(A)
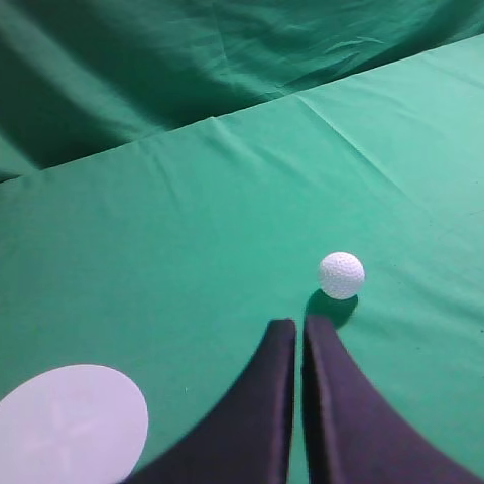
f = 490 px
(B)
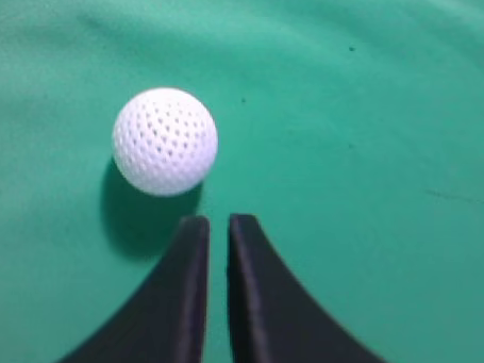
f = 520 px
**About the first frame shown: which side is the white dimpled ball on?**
right

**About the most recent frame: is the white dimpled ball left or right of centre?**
left

